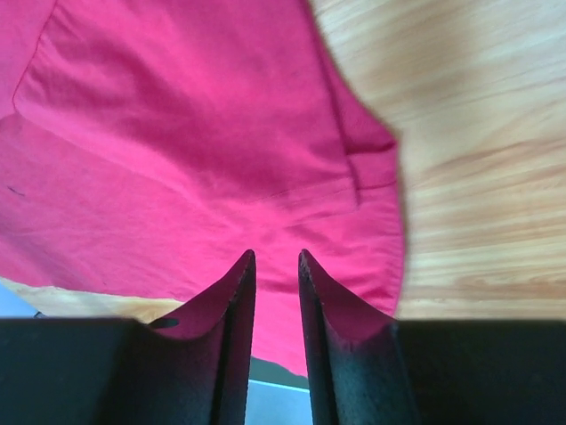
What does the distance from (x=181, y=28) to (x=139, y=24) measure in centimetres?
2.4

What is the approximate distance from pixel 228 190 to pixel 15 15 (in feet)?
0.501

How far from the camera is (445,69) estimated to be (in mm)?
135

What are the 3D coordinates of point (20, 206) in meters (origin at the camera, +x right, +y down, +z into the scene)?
(-0.288, -0.007, 0.371)

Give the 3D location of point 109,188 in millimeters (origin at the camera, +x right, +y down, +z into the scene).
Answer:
(-144, -20, 281)

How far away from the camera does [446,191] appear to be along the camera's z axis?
6.78 inches

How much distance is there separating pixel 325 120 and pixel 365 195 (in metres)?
0.047

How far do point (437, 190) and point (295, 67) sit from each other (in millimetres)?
92

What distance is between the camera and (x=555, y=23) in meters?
0.114

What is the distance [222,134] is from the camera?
194 millimetres

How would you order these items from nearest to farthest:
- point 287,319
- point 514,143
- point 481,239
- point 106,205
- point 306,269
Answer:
point 306,269 < point 514,143 < point 481,239 < point 106,205 < point 287,319

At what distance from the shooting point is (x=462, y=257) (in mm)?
199

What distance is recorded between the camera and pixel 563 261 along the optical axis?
17.7cm

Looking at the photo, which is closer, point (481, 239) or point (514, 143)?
point (514, 143)

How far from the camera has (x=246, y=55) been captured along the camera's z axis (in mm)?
160

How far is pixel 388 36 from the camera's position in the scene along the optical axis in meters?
0.134

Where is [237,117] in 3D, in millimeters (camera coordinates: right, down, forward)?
(-25, -51, 185)

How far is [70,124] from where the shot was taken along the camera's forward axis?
0.733 ft

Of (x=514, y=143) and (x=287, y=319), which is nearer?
(x=514, y=143)

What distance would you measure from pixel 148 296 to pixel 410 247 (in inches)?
13.05

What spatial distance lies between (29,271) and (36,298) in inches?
6.12

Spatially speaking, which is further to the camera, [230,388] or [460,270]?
[460,270]

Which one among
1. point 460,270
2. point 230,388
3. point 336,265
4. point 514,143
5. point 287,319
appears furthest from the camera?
point 287,319
